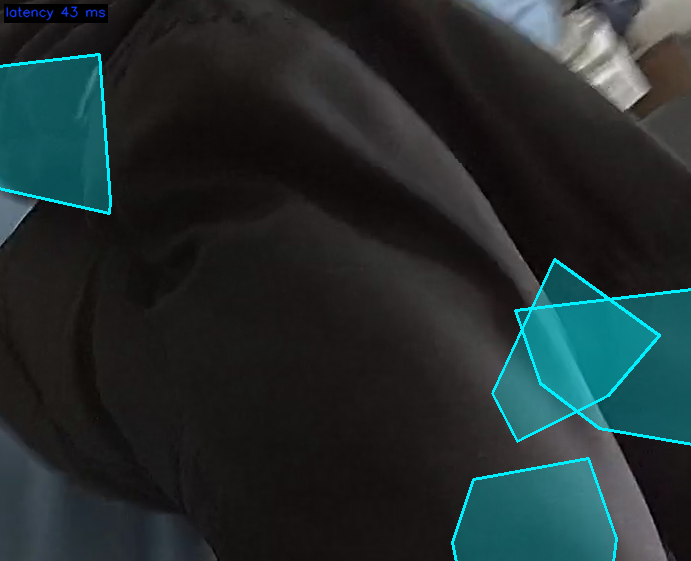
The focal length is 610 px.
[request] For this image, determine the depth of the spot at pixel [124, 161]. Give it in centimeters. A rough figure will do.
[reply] The distance from the camera to the spot at pixel [124, 161] comes out to 10 cm.
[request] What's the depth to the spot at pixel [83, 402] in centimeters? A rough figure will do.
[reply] The photo places the spot at pixel [83, 402] at a depth of 11 cm.
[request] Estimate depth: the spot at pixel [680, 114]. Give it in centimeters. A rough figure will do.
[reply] Along the camera's viewing axis, the spot at pixel [680, 114] is 134 cm out.
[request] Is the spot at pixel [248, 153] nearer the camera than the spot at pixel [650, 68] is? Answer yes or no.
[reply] yes
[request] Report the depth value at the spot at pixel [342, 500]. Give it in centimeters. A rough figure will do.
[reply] The spot at pixel [342, 500] has a depth from the camera of 7 cm.
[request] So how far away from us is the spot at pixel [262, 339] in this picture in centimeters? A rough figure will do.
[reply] Judging by eye, the spot at pixel [262, 339] is 8 cm from the camera.
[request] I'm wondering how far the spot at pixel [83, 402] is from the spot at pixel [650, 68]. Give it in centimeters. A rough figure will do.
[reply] distance from the spot at pixel [650, 68] to the spot at pixel [83, 402] is roughly 207 cm
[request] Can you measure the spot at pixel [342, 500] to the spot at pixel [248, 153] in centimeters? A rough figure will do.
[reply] The 3D distance between the spot at pixel [342, 500] and the spot at pixel [248, 153] comes to 5 cm.
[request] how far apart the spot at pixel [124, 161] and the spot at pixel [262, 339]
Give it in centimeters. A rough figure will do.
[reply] The spot at pixel [124, 161] and the spot at pixel [262, 339] sit about 4 cm from each other.
